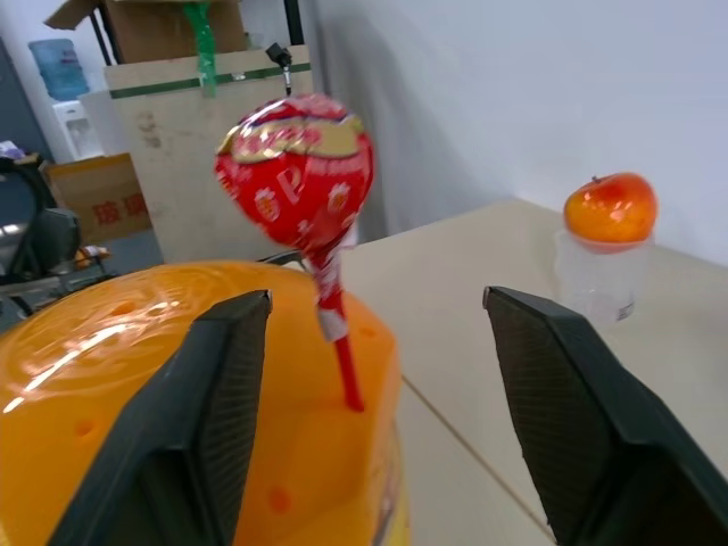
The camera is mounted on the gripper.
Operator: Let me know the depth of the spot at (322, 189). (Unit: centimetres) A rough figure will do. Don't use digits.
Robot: nine centimetres
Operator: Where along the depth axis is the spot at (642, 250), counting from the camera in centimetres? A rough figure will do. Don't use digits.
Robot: forty centimetres
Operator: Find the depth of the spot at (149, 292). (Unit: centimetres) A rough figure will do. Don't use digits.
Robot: fifteen centimetres
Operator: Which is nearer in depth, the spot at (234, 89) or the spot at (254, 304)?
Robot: the spot at (254, 304)
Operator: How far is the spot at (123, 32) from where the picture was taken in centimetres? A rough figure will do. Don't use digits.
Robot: eighty-four centimetres
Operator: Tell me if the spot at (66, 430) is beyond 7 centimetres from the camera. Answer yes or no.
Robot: yes
